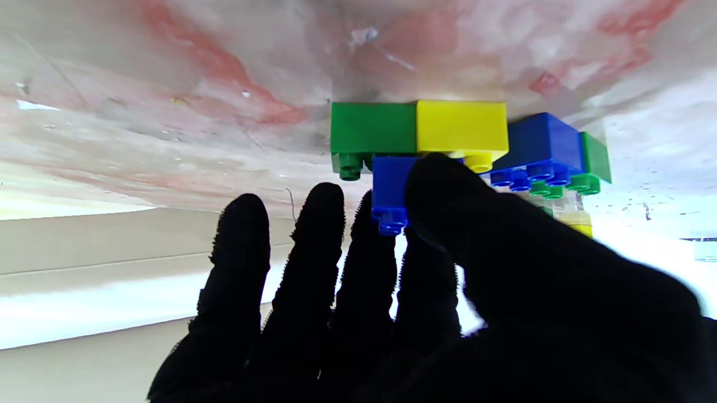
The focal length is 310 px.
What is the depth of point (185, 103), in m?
0.120
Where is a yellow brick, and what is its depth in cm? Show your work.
Position in the image: (461, 126)
Endpoints: (416, 135), (507, 137)
Size in pixels = sqrt((507 - 416)^2 + (137 - 135)^2) = 91 px
Actual size ≈ 3.3 cm
Distance = focal length * actual size / size in pixels = 310 * 3.3 / 91 = 11.2 cm
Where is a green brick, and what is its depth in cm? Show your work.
Position in the image: (372, 126)
Endpoints: (331, 141), (415, 141)
Size in pixels = 415 - 331 = 84 px
Actual size ≈ 3.1 cm
Distance = focal length * actual size / size in pixels = 310 * 3.1 / 84 = 11.4 cm
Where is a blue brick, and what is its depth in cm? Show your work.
Position in the image: (392, 167)
Endpoints: (393, 235), (395, 157)
Size in pixels = sqrt((395 - 393)^2 + (235 - 157)^2) = 78 px
Actual size ≈ 3.0 cm
Distance = focal length * actual size / size in pixels = 310 * 3.0 / 78 = 11.9 cm
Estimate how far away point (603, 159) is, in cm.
14.7
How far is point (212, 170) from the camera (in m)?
0.218
